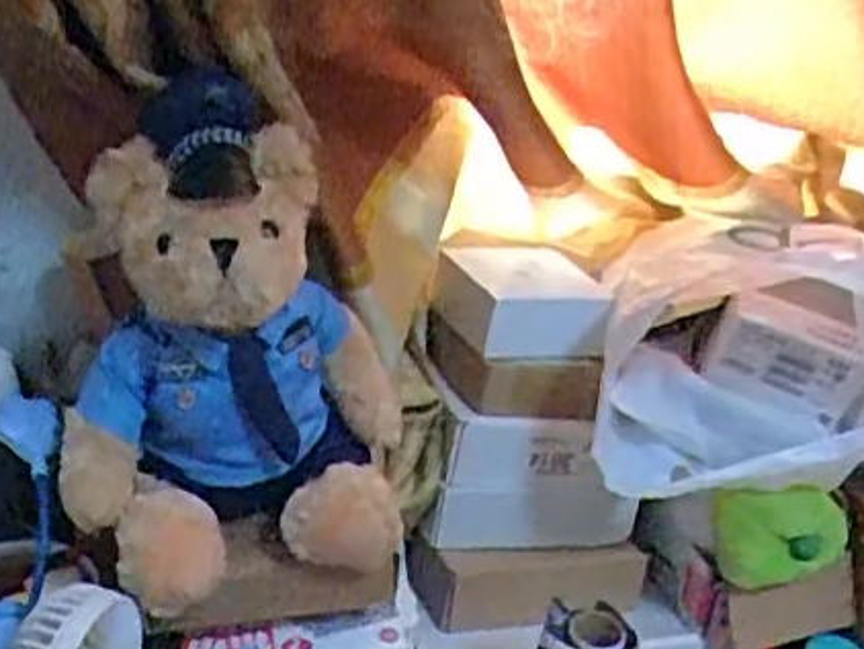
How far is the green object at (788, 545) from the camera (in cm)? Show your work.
Opposite edges: (713, 537), (849, 537)
True size ≈ 9.2 cm
Size in the image = 849 - 713 = 136 px
Focal length ≈ 1140 px
Depth = focal length * true size / size in the image = 1140 * 9.2 / 136 = 77.1 cm
